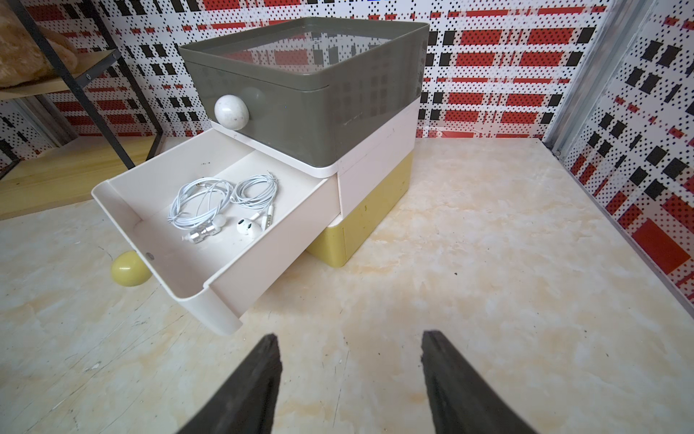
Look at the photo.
- Would you mind estimating how wide the yellow ball knob @ (131, 273) is? (in mm) Tell me briefly.
- Probably around 26 mm.
- Tell me how far it is between the yellow ball knob @ (131, 273) and the white ball knob @ (232, 116). (in mm) Tell me briefly.
- Approximately 150 mm.
- depth of the white ball knob @ (232, 116)
(in mm) Tell me briefly.
- Close to 219 mm.
